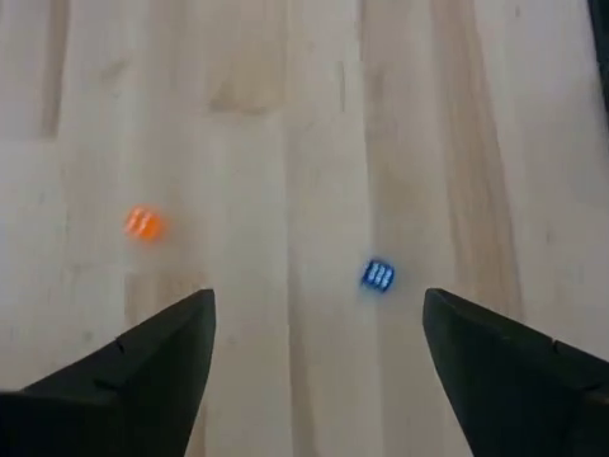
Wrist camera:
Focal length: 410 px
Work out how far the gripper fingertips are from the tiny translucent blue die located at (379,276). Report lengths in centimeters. 11.6
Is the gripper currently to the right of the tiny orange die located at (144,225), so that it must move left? yes
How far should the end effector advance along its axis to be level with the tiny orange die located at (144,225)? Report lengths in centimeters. 11.6
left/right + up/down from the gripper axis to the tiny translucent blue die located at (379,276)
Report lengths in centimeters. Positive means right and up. (4.0, -4.1)
